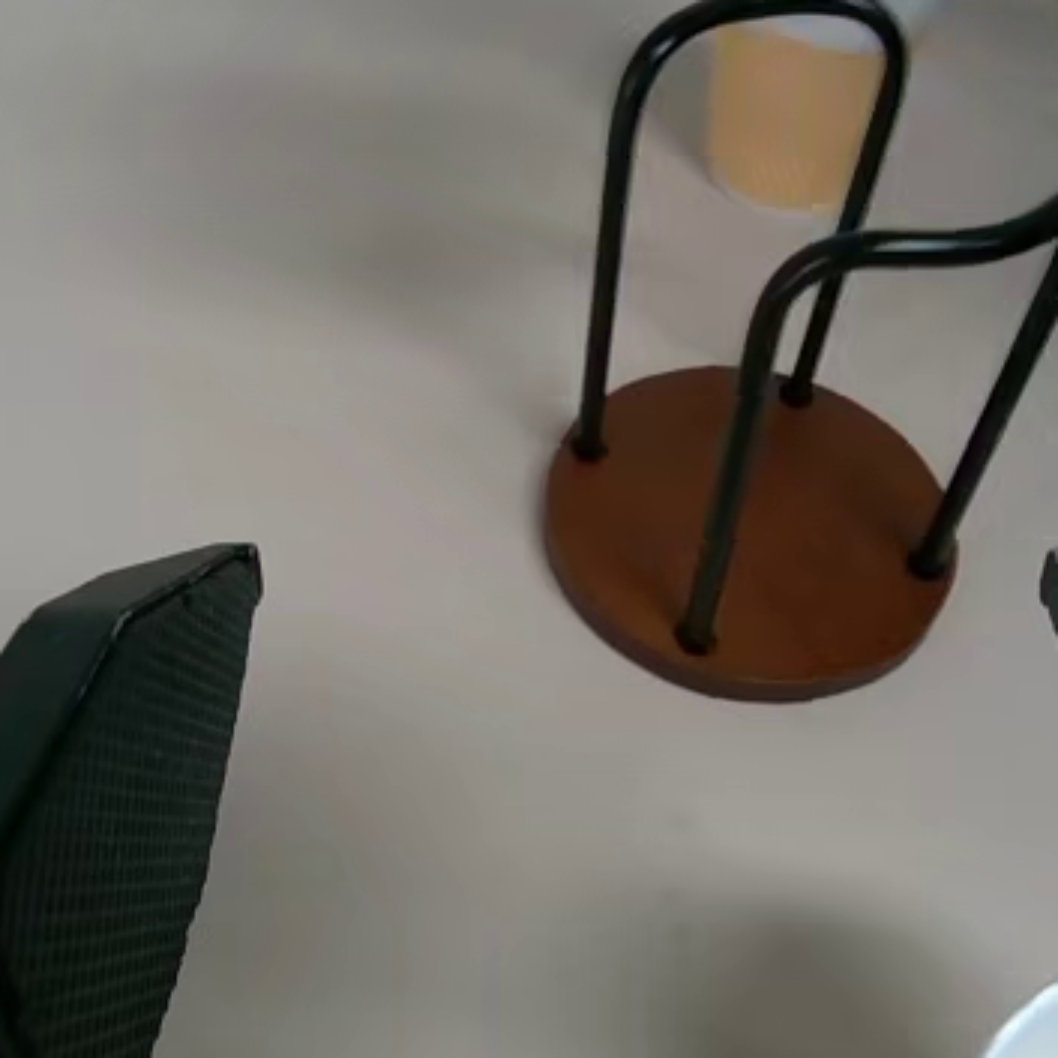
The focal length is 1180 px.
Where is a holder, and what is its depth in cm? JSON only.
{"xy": [834, 594], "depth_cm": 27.9}
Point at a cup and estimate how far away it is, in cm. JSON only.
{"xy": [795, 79], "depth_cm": 35.0}
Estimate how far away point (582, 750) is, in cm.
25.9
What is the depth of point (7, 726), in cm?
6.8
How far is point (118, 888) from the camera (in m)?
0.07
